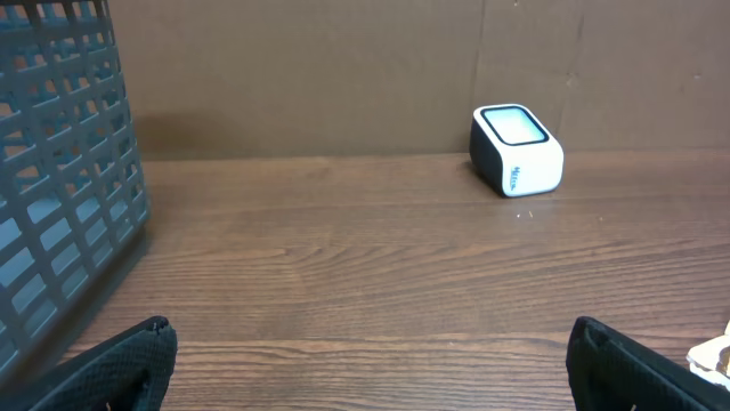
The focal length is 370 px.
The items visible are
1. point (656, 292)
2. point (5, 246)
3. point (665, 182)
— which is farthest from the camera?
point (665, 182)

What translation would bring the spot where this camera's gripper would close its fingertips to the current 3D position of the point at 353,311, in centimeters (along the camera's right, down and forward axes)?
(-1.2, 5.6, 22.3)

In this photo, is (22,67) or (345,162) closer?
(22,67)

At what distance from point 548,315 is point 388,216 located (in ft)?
0.674

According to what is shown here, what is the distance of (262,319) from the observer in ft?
1.025

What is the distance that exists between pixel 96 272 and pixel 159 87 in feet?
1.218

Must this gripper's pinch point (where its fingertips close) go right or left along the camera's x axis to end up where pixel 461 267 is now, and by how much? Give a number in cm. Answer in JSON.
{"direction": "right", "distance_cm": 9.3}

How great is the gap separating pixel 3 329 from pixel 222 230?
8.33 inches

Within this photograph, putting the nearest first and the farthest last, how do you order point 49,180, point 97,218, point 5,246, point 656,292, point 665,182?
point 5,246, point 49,180, point 97,218, point 656,292, point 665,182

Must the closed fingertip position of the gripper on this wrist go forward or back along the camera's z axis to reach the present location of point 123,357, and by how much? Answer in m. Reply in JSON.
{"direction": "back", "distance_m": 0.021}

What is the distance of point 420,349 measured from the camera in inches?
11.12

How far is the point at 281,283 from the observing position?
1.149ft

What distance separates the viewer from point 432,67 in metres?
0.554

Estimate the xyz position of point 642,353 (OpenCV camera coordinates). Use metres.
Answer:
(0.052, 0.028, 0.070)

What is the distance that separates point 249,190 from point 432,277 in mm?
296

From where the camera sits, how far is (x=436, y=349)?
0.925 feet

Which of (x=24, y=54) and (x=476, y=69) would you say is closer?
(x=24, y=54)

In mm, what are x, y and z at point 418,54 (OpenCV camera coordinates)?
(74, -224, 544)

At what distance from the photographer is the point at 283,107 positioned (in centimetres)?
59.1

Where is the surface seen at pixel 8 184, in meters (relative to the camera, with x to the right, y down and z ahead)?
(-0.217, -0.013, 0.221)

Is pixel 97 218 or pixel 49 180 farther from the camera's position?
pixel 97 218

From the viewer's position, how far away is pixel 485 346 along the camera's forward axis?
0.929ft

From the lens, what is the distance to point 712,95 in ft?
1.858

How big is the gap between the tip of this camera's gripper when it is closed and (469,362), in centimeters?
20.8

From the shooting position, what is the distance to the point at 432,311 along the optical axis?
31.6cm

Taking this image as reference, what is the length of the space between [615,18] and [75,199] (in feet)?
2.194

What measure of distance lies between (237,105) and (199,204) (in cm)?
19.1
